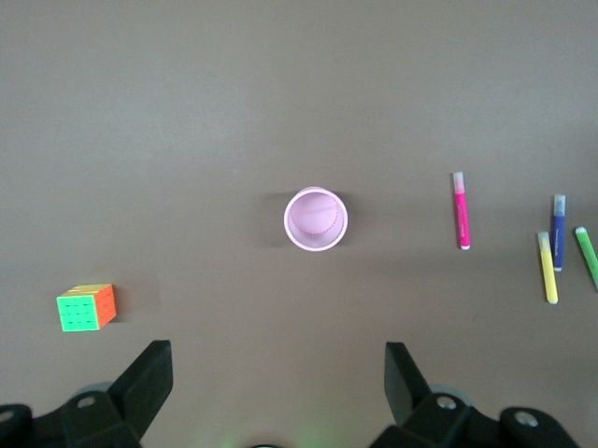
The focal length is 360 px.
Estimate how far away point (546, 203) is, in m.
0.610
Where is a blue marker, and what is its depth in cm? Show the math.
Location: (559, 198)
Edge pixels: (558, 195), (558, 271)
Apparent size = 271 - 195 = 76 px
Physical size: about 13.0 cm
Depth = focal length * physical size / apparent size = 360 * 13.0 / 76 = 61.6 cm
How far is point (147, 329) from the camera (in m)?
0.649
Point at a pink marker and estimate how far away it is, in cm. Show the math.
Location: (458, 176)
Edge pixels: (458, 173), (465, 249)
Apparent size = sqrt((465 - 458)^2 + (249 - 173)^2) = 76 px
Physical size: about 13.0 cm
Depth = focal length * physical size / apparent size = 360 * 13.0 / 76 = 61.6 cm
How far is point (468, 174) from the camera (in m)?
0.602
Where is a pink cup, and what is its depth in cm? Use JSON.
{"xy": [316, 218], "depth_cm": 61.0}
